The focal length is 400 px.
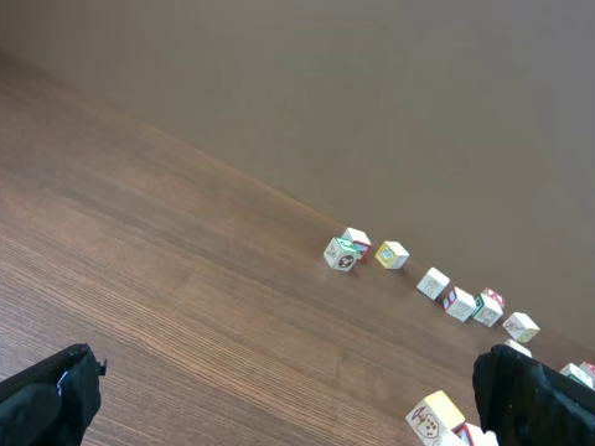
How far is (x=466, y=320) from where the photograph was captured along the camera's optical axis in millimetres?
554

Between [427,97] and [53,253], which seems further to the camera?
[427,97]

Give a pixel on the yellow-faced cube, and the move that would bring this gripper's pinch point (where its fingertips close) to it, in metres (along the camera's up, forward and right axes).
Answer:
(440, 415), offset (-0.125, 0.234, 0.120)

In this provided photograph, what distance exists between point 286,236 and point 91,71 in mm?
396

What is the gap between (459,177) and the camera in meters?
0.589

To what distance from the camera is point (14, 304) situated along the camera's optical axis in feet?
0.888

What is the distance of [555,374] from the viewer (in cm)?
7.5

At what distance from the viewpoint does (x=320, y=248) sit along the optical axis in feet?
1.765

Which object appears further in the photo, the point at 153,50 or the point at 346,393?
the point at 153,50

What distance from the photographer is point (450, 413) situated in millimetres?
336

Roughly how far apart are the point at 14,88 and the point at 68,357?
22.59 inches

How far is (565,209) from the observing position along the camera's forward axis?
58.4cm

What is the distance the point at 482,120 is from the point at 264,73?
310 millimetres

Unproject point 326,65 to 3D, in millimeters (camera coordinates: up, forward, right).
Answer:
(218, 554, 40)

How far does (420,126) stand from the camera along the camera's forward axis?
0.569m

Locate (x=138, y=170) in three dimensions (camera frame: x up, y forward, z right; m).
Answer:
(0.065, 0.490, -0.195)

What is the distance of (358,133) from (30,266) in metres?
0.439

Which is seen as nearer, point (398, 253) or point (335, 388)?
point (335, 388)
